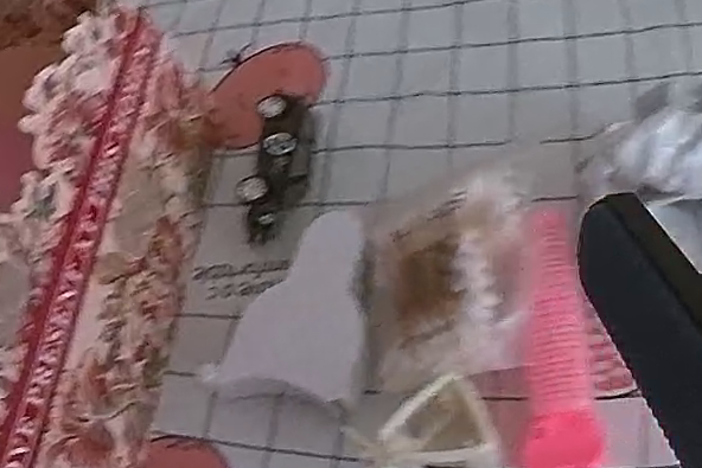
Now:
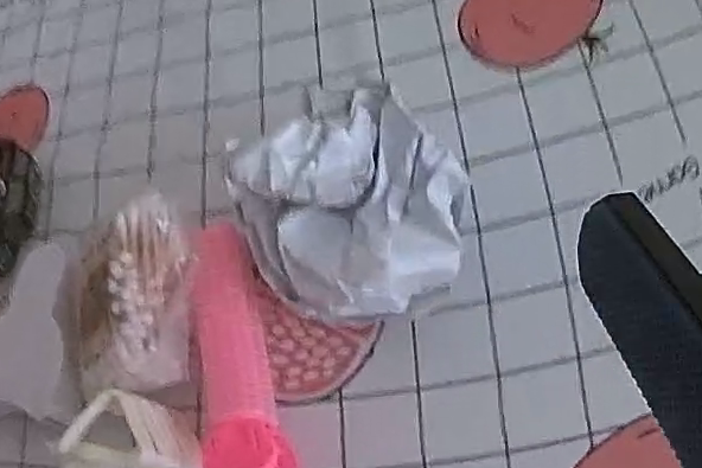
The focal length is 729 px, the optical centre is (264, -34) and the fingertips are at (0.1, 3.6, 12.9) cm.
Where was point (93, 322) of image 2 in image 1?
[420, 300]
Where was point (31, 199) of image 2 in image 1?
[310, 164]
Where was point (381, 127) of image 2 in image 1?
out of view
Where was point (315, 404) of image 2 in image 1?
[625, 398]
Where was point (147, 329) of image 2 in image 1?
[492, 312]
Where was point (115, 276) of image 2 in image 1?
[462, 252]
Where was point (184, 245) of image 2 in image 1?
[518, 227]
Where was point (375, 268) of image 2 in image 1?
out of view
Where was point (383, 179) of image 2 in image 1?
out of view
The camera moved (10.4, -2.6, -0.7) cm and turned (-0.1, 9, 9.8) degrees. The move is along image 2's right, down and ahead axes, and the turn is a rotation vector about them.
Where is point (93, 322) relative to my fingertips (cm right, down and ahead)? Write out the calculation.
Match in image 1: (420, 300)
Lens distortion: too large to triangulate
Estimated depth ~ 25.1 cm
Right of the camera ~ -6.6 cm
Down from the camera ~ 13.7 cm
From the fingertips = (right, down, depth) - fingertips = (-6.6, 13.7, 25.1) - (0.1, 3.6, 12.9) = (-6.7, 10.1, 12.2) cm
Between the fingers? no
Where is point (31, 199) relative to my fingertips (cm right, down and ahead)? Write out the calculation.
Match in image 1: (310, 164)
Lens distortion: too large to triangulate
Estimated depth ~ 34.4 cm
Right of the camera ~ -11.8 cm
Down from the camera ~ 11.9 cm
From the fingertips = (right, down, depth) - fingertips = (-11.8, 11.9, 34.4) - (0.1, 3.6, 12.9) = (-11.9, 8.3, 21.5) cm
Between the fingers? no
